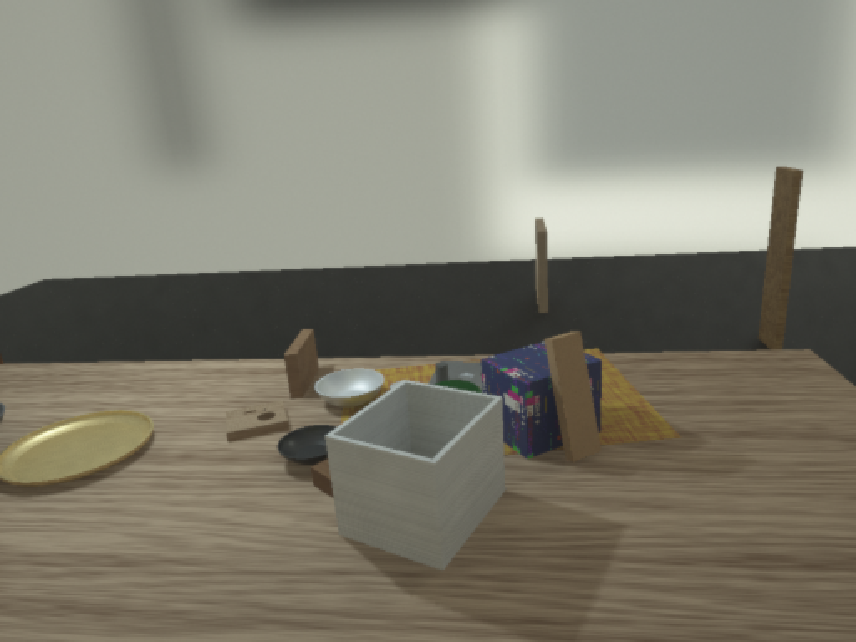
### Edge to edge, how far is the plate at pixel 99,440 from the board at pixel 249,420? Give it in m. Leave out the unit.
0.102

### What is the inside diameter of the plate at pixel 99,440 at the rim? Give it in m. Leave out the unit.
0.196

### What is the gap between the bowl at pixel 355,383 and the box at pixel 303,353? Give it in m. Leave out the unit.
0.032

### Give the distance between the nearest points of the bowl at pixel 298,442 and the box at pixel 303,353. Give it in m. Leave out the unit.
0.155

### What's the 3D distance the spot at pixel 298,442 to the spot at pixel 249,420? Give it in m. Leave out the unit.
0.111

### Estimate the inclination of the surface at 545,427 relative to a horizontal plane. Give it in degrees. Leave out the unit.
90

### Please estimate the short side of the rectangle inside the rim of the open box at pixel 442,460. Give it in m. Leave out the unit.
0.118

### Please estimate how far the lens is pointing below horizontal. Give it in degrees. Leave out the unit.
18

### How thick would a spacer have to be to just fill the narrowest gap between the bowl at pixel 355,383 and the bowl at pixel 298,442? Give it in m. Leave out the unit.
0.073

